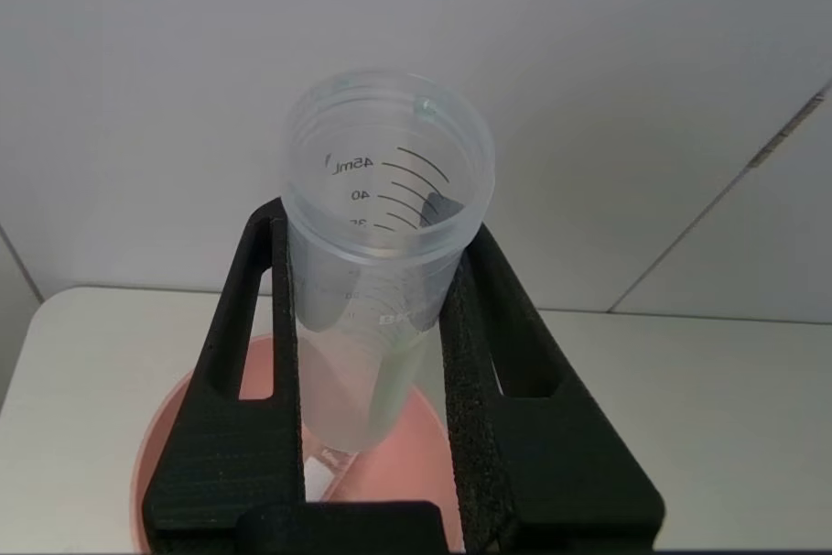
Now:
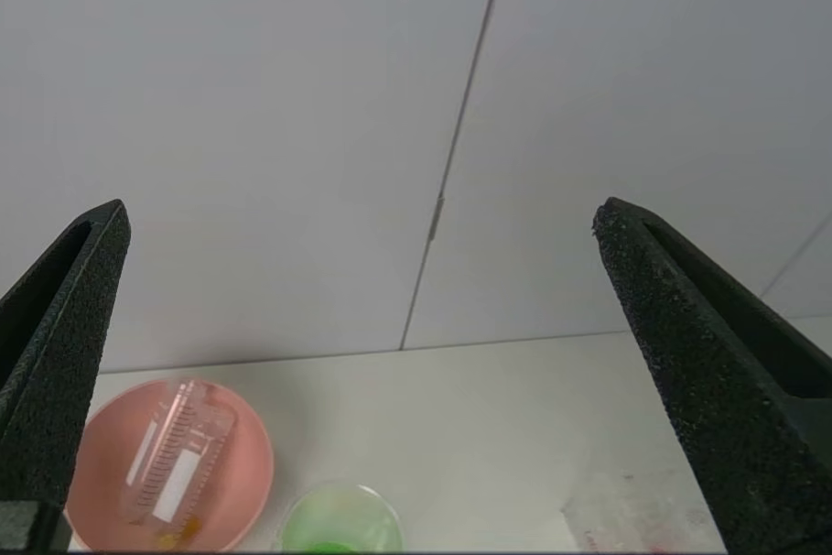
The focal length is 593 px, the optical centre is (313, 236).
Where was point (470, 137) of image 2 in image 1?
out of view
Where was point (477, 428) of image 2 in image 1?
[720, 451]
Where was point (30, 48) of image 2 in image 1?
out of view
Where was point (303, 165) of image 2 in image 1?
[614, 4]
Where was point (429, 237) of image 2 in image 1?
[751, 165]
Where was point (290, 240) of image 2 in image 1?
[527, 140]
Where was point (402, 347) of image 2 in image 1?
[609, 311]
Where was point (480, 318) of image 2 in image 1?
[743, 290]
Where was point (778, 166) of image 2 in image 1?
out of view
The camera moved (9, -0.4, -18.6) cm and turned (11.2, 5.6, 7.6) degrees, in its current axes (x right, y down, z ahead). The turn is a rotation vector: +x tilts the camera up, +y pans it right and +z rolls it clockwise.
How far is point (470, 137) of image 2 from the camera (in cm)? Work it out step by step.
Match in image 1: out of view, so can't triangulate
Depth: about 44.3 cm
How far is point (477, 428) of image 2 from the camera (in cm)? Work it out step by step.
Match in image 1: (720, 451)
Lens distortion: small
With the camera's turn undone = (720, 451) rotated by (-11.2, -5.6, -7.6) degrees = (701, 519)
Shift in x = 701 - 477 = 224 px
Pixels from centre = 701 - 313 = 388 px
Depth = (focal length * move right - pixels from centre * move ahead) / shift = (593 * 9 - 388 * (-18.6)) / 224 = (5337 - (-7216.8)) / 224 = 12553.8 / 224 = 56.0 cm
